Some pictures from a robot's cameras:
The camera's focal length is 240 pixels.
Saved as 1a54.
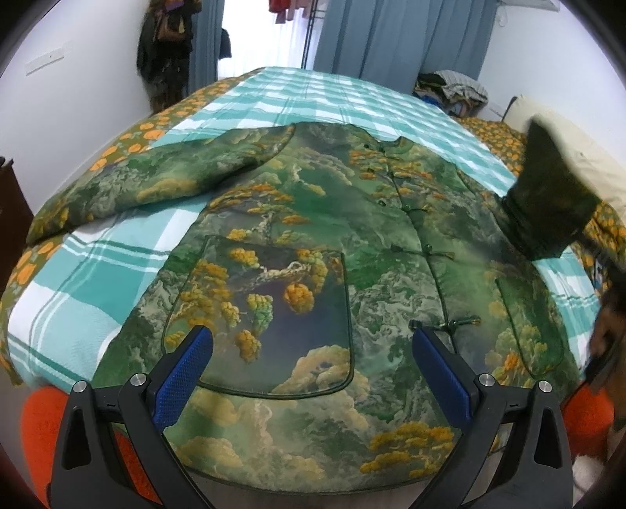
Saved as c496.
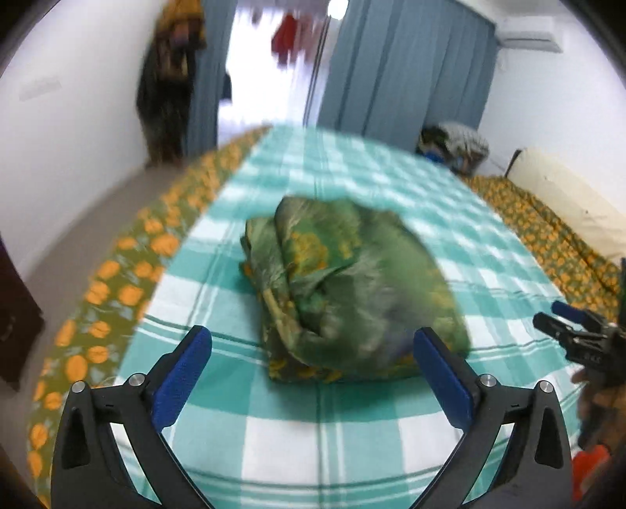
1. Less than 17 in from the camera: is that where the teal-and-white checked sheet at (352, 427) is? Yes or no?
Yes.
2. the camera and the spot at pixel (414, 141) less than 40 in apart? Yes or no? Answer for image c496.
No.
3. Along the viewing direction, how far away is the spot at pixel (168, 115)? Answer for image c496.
60.8 in.
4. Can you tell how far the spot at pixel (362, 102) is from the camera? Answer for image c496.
75.3 in.
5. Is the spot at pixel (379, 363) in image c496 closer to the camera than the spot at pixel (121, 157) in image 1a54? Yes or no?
Yes.
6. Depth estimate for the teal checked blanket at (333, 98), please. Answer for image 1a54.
31.6 in.
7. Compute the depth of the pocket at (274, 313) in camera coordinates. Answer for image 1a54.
7.3 in.
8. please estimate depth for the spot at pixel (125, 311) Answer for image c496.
9.8 in.
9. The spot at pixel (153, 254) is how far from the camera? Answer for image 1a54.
9.2 in.
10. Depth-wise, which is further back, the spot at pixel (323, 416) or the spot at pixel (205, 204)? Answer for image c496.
The spot at pixel (205, 204).
